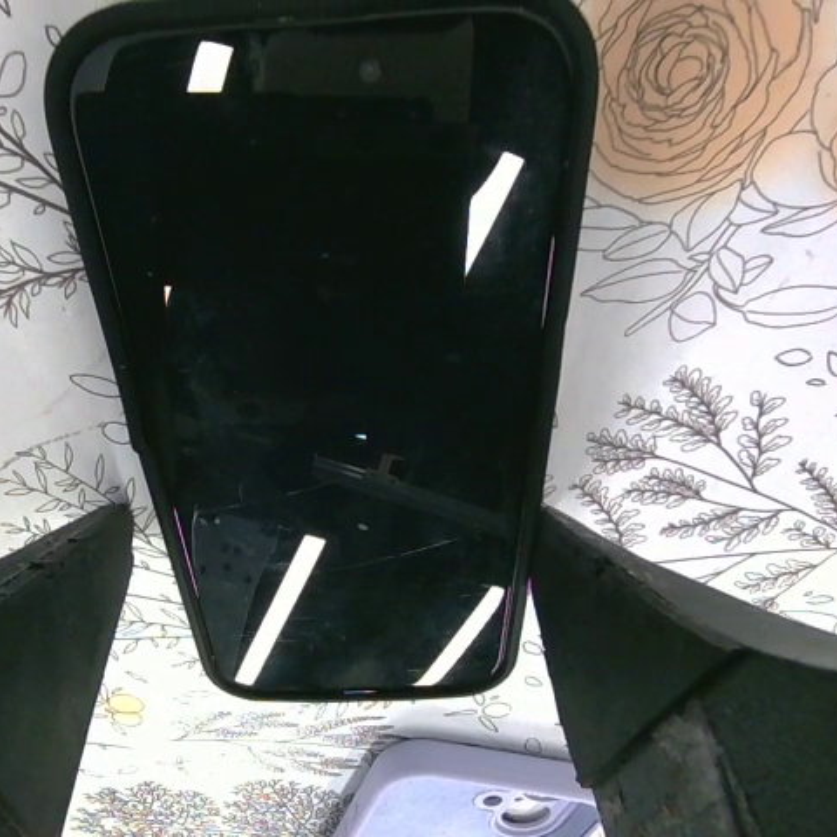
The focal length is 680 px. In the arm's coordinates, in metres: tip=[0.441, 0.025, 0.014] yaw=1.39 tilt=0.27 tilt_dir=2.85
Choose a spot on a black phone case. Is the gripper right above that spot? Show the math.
Black phone case: pixel (70, 56)
Spot straight below the gripper: (325, 512)
Error right in the picture: about -0.035 m
Error up in the picture: about 0.089 m
Picture right, in the arm's axes = (cos(yaw), sin(yaw)) = (cos(1.39), sin(1.39)) = (0.180, 0.984)
Picture up, in the arm's axes = (-sin(yaw), cos(yaw)) = (-0.984, 0.180)
Move = error right * picture right + error up * picture up = -0.035 * (0.180, 0.984) + 0.089 * (-0.984, 0.180) = (-0.094, -0.018) m
Goal = tip + move = (0.441, 0.025) + (-0.094, -0.018) = (0.347, 0.007) m
Distance to move = sqrt((-0.094)^2 + (-0.018)^2) = 0.096 m
Lined up (within 0.02 m)? 0.096 >= 0.02, so no
